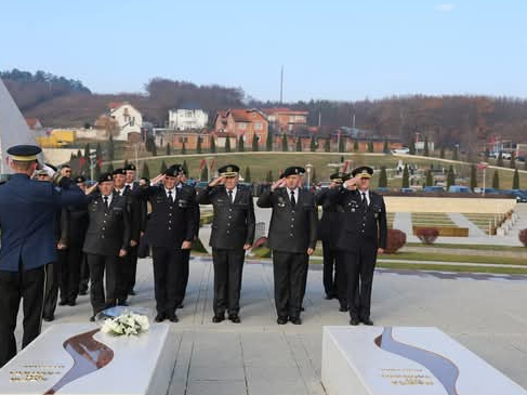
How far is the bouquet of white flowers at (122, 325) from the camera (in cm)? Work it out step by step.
Endpoints: (101, 325), (150, 324)
Actual size ≈ 33.5 cm
Apparent size = √((150 - 101)² + (325 - 324)²) = 49 px
Focal length ≈ 740 px
Depth = focal length · actual size / apparent size = 740 · 33.5 / 49 = 505.9 cm
